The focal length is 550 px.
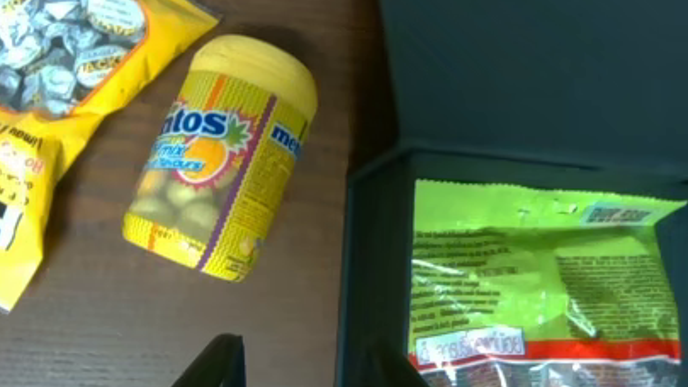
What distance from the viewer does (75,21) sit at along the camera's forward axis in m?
0.22

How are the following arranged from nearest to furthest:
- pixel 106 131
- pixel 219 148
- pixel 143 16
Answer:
1. pixel 219 148
2. pixel 143 16
3. pixel 106 131

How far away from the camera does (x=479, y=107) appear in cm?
21.1

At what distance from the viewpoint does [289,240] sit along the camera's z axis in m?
0.27

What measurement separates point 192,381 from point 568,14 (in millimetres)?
248

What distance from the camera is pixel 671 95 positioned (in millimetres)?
242

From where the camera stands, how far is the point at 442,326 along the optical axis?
9.84 inches

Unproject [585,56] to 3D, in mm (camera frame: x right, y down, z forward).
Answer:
(103, -59, 244)

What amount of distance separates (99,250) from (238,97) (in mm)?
101

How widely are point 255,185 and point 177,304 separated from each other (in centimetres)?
7.9

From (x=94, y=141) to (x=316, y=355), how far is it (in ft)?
0.47

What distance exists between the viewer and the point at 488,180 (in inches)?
9.18

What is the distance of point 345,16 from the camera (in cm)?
28.4

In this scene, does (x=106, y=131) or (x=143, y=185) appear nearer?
(x=143, y=185)

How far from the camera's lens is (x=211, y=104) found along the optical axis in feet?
0.68

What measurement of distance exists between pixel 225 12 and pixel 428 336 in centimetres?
18.3

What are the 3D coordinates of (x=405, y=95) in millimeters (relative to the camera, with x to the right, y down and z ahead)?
(22, -36, 206)

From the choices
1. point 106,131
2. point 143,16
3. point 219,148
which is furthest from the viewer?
point 106,131

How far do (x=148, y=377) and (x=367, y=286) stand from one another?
10.7 cm

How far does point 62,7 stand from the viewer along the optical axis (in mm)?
220

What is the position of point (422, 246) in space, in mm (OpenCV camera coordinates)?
(34, 23, 249)

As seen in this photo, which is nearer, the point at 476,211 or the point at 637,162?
the point at 637,162
